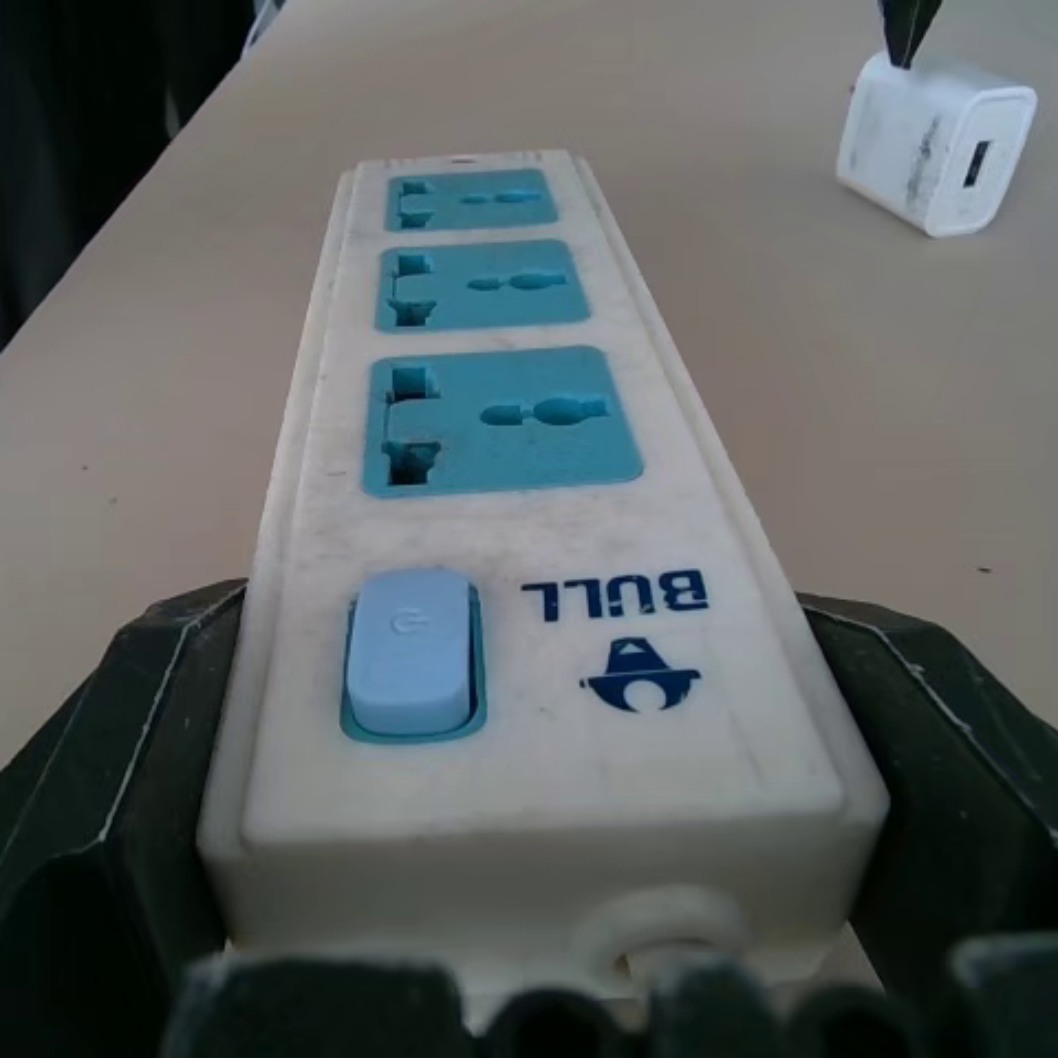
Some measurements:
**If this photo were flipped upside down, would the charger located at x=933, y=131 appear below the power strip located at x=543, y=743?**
Yes

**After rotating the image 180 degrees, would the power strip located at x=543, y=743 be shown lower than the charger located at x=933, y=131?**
No

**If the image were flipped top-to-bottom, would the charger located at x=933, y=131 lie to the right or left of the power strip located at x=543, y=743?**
Right

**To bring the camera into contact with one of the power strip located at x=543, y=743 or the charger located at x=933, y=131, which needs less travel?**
The power strip

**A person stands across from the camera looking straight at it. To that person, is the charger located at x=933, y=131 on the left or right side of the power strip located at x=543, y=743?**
Left

